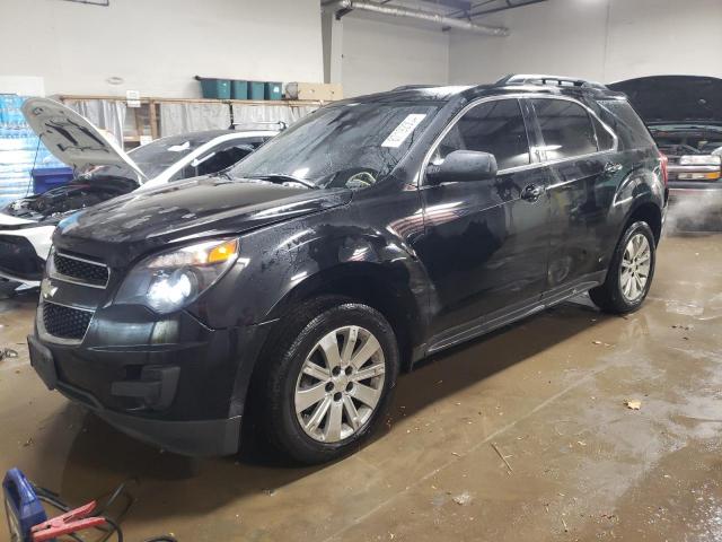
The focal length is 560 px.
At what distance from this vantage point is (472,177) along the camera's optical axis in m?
2.56

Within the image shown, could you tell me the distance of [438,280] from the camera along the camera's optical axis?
2621mm

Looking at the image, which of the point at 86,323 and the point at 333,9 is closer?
the point at 86,323

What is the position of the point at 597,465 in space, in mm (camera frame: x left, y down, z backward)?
(-1007, 829, -2369)

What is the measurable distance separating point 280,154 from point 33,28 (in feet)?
22.9

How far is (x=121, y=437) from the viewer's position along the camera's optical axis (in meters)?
2.65

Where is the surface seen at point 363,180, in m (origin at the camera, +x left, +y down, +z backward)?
(-0.01, -0.42, -2.56)

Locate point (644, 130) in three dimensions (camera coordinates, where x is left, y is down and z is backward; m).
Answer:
(-2.13, -1.05, -4.16)

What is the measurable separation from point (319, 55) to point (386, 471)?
10.5 m

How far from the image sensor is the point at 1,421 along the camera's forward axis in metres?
2.85

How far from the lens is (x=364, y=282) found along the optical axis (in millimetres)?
2418

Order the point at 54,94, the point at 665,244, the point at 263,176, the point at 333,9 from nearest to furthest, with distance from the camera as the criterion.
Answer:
the point at 263,176, the point at 665,244, the point at 54,94, the point at 333,9

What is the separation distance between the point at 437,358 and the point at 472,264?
3.15ft

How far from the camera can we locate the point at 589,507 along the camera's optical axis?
2.11 metres

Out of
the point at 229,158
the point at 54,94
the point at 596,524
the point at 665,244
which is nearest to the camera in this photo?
the point at 596,524

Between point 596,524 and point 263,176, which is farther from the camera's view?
point 263,176

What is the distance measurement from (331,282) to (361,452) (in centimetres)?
81

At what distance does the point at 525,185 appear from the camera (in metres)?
3.03

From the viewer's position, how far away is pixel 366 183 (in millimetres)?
2523

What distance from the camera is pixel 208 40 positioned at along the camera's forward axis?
9.80 m

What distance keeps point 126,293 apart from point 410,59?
15744 millimetres

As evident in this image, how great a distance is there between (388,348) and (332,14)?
12.2m

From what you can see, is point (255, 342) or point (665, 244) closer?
point (255, 342)
